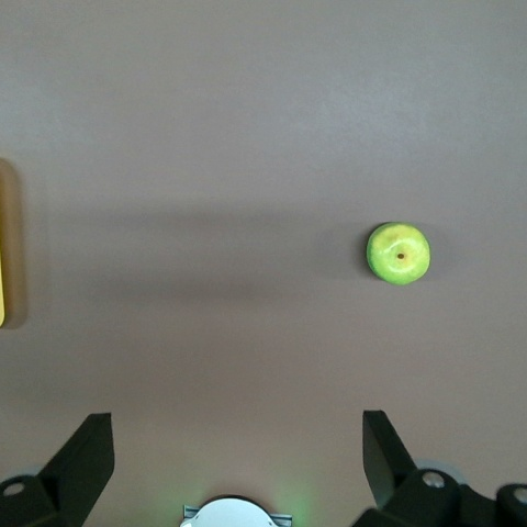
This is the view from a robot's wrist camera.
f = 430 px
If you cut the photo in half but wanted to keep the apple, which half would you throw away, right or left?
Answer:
Left.
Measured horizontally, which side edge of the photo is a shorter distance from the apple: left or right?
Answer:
Right.
